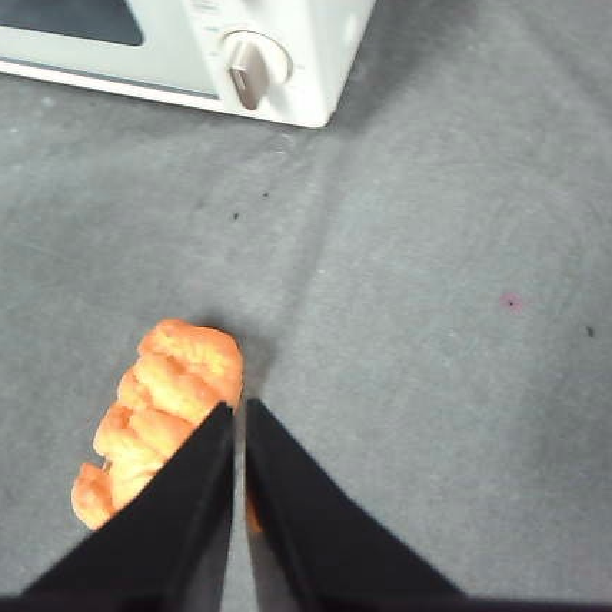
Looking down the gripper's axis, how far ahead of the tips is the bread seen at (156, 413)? 15.2 centimetres from the fingertips.
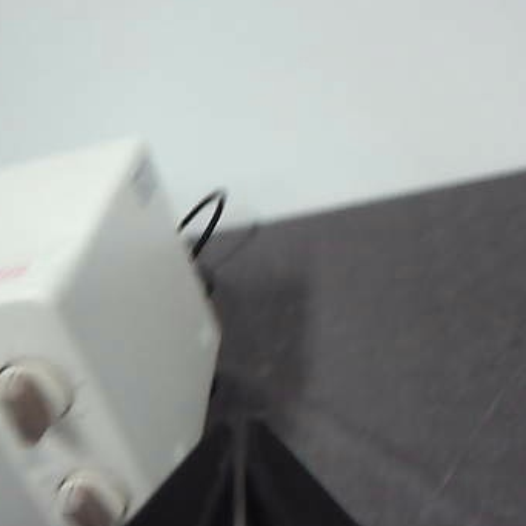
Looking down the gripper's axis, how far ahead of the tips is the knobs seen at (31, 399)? 17.1 centimetres from the fingertips.
